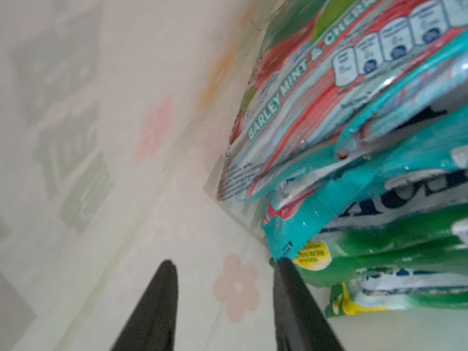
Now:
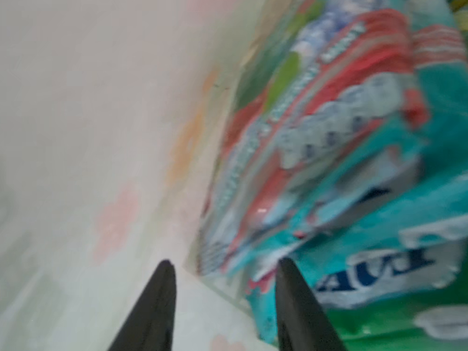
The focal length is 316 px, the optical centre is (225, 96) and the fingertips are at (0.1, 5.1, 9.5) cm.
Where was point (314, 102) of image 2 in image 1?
[379, 21]
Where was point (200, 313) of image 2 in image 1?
[217, 232]
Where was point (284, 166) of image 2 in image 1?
[339, 83]
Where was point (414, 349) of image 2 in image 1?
[442, 258]
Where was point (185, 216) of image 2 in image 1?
[207, 144]
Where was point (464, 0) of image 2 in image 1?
out of view
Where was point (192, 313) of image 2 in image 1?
[209, 231]
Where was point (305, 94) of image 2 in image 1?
[366, 15]
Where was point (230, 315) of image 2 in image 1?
[244, 240]
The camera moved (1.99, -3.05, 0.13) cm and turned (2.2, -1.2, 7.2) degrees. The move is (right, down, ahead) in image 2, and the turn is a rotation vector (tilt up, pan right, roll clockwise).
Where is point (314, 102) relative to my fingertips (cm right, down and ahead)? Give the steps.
In image 1: (379, 21)
Lens distortion: small
With the camera's turn undone = (379, 21) rotated by (-2.2, 1.2, -7.2) degrees = (376, 14)
Disparity in y = 14 - 102 = -88 px
Pixels from centre = 14 - 96 = -82 px
Depth = (focal length * move down - pixels from centre * move ahead) / disparity = (316 * (-3.05) - (-82) * 0.13) / (-88) = (-963.8 - (-10.66)) / (-88) = -953.14 / (-88) = 10.8 cm
Right of the camera = (x - centre x) * depth / focal length = (314 - 225) * 10.8 / 316 = 3.0 cm
Down from the camera = (y - centre y) * depth / focal length = (102 - 96) * 10.8 / 316 = 0.2 cm
Offset = (right, down, depth) - fingertips = (3.0, 0.2, 10.8) - (0.1, 5.1, 9.5) = (2.9, -4.9, 1.3) cm
Between the fingers? no
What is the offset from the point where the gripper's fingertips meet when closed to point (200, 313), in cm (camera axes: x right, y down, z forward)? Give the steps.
In image 1: (217, 232)
Lens distortion: small, but non-square pixels can throw off triangulation
Estimated depth: about 16.2 cm
Right of the camera: about -1.3 cm
Down from the camera: about 10.4 cm
Offset = (right, down, depth) - fingertips = (-1.3, 10.4, 16.2) - (0.1, 5.1, 9.5) = (-1.4, 5.3, 6.7) cm
Between the fingers? no
